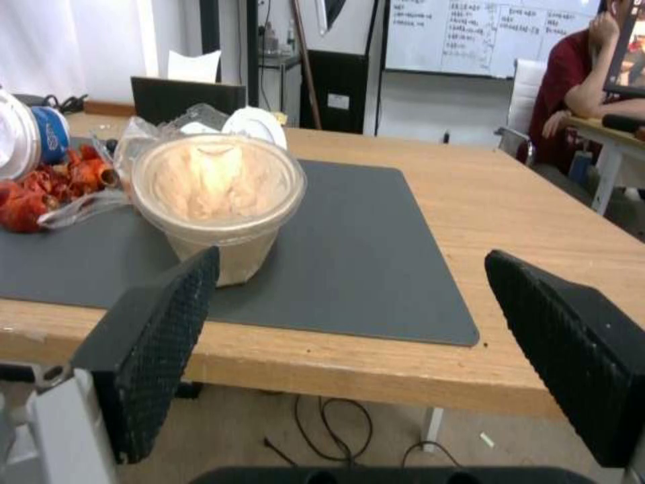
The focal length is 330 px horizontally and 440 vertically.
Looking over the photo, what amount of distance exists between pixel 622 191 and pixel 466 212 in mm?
1215

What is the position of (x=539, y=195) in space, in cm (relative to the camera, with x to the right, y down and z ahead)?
(37.2, -6.2, 55.1)

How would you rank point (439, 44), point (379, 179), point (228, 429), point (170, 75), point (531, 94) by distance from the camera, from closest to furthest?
point (379, 179)
point (170, 75)
point (228, 429)
point (531, 94)
point (439, 44)

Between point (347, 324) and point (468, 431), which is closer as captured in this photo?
point (347, 324)

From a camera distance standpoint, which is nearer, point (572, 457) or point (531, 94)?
point (572, 457)

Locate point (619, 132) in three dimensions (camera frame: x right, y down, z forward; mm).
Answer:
(1032, -288, 1113)

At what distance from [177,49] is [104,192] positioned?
58.4cm

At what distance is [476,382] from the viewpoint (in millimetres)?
222

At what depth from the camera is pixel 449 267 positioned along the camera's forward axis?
0.341 metres

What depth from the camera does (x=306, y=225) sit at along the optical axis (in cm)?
39.1

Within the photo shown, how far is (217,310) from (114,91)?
0.750m

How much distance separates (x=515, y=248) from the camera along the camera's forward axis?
384mm

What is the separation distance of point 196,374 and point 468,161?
647mm

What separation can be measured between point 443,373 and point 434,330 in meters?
0.037

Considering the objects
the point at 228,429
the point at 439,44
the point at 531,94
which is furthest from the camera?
the point at 439,44

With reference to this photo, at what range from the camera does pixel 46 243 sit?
1.077 ft

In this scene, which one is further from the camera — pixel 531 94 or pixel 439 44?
pixel 439 44

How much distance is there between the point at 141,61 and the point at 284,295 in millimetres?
701

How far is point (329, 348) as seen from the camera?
0.786 ft

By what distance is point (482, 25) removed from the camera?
230.3 centimetres

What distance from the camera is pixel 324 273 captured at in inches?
12.46

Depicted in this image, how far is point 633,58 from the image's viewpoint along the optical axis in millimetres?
1016

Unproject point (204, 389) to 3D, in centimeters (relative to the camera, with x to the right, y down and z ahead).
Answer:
(-42.0, 39.2, 115.9)
